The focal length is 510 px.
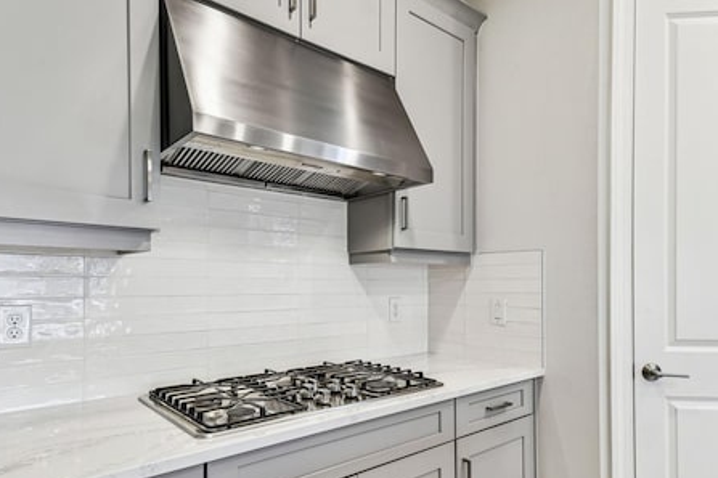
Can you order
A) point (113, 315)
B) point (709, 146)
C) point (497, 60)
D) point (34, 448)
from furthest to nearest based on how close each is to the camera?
point (497, 60)
point (709, 146)
point (113, 315)
point (34, 448)

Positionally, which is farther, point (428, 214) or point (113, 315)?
point (428, 214)

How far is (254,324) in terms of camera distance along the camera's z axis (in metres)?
1.92

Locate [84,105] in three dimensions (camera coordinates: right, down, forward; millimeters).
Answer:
(-676, -327, 1246)

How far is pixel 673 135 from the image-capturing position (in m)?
2.03

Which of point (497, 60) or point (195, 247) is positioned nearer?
point (195, 247)

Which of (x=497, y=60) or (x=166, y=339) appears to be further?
(x=497, y=60)

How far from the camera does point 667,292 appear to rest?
6.49 ft

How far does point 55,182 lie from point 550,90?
6.25ft

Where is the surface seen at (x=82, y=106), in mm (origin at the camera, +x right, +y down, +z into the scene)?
(-679, -322, 1243)

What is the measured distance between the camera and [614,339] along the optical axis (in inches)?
77.8

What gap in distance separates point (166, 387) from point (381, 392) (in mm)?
702

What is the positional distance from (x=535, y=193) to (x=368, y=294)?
2.80 feet

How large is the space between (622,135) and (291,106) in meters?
1.33

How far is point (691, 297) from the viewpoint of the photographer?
195 centimetres

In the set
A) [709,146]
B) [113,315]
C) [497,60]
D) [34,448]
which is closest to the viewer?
[34,448]

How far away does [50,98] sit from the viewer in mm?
1195

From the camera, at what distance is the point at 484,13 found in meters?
2.47

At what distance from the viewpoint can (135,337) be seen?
5.23 feet

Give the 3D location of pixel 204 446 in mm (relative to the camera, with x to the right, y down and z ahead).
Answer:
(-338, 455, 1061)

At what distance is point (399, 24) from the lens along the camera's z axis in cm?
209

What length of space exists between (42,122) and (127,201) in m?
0.25

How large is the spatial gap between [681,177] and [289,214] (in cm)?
152
